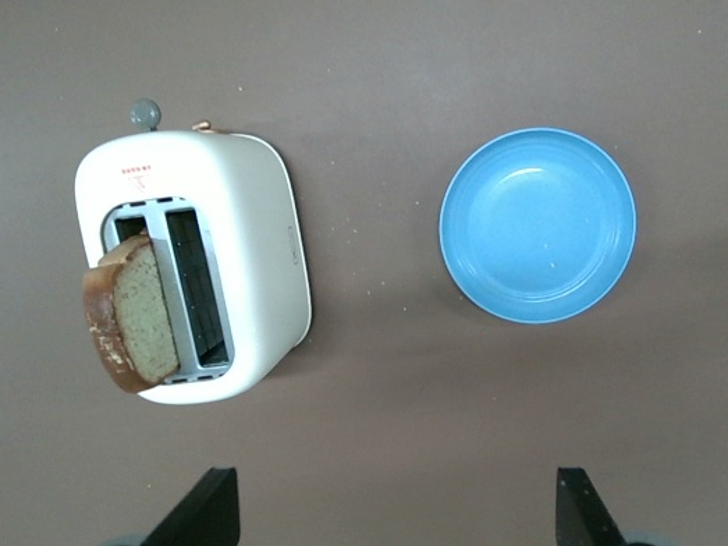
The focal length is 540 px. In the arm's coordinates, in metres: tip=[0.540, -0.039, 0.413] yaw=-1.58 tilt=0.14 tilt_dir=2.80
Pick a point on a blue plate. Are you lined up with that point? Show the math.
Blue plate: pixel (537, 209)
Going straight down, the gripper lands at: (441, 249)
Offset right in the image ≈ 0.100 m
Offset up in the image ≈ 0.037 m
Image right, in the arm's axes = (cos(yaw), sin(yaw)) = (cos(-1.58), sin(-1.58)) = (-0.009, -1.000)
Image up, in the arm's axes = (-sin(yaw), cos(yaw)) = (1.000, -0.009)
Move = offset right × image right + offset up × image up = 0.100 × (-0.009, -1.000) + 0.037 × (1.000, -0.009) = (0.036, -0.100) m
Goal = tip + move = (0.540, -0.039) + (0.036, -0.100) = (0.576, -0.139) m
Length of the move = √(0.036² + (-0.100)²) = 0.106 m
Lined up (within 0.02 m)? 0.106 ≥ 0.02, so no
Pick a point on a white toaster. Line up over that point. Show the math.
White toaster: pixel (210, 192)
Going straight down, the gripper lands at: (441, 249)
Offset right in the image ≈ -0.173 m
Offset up in the image ≈ 0.069 m
Image right, in the arm's axes = (cos(yaw), sin(yaw)) = (cos(-1.58), sin(-1.58)) = (-0.009, -1.000)
Image up, in the arm's axes = (-sin(yaw), cos(yaw)) = (1.000, -0.009)
Move = offset right × image right + offset up × image up = -0.173 × (-0.009, -1.000) + 0.069 × (1.000, -0.009) = (0.071, 0.172) m
Goal = tip + move = (0.540, -0.039) + (0.071, 0.172) = (0.611, 0.133) m
Length of the move = √(0.071² + 0.172²) = 0.186 m
Lined up to begin with (within 0.02 m)? 0.186 ≥ 0.02, so no
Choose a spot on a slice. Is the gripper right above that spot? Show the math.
Slice: pixel (127, 316)
Going straight down, the gripper lands at: (441, 249)
Offset right in the image ≈ -0.216 m
Offset up in the image ≈ -0.012 m
Image right, in the arm's axes = (cos(yaw), sin(yaw)) = (cos(-1.58), sin(-1.58)) = (-0.009, -1.000)
Image up, in the arm's axes = (-sin(yaw), cos(yaw)) = (1.000, -0.009)
Move = offset right × image right + offset up × image up = -0.216 × (-0.009, -1.000) + (-0.012) × (1.000, -0.009) = (-0.010, 0.216) m
Goal = tip + move = (0.540, -0.039) + (-0.010, 0.216) = (0.530, 0.177) m
Length of the move = √((-0.010)² + 0.216²) = 0.216 m
Lined up (within 0.02 m)? 0.216 ≥ 0.02, so no
